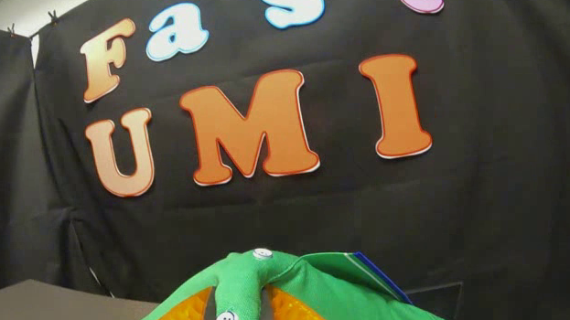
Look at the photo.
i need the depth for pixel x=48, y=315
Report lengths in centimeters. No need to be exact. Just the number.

33

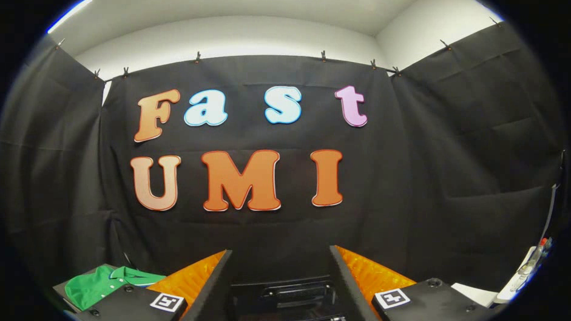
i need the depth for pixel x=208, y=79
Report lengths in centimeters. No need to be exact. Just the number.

106

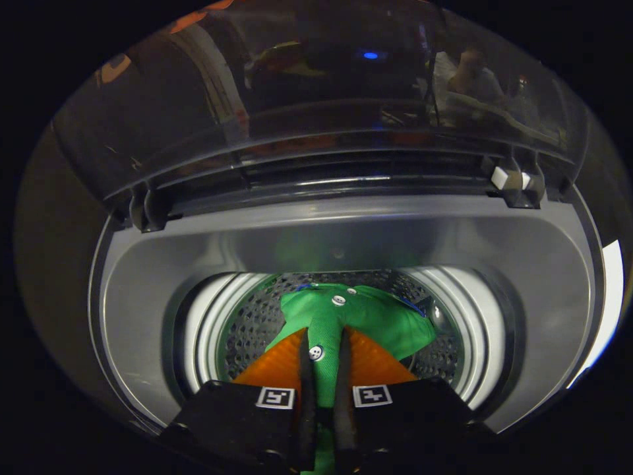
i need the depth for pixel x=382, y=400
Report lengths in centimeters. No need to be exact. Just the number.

5

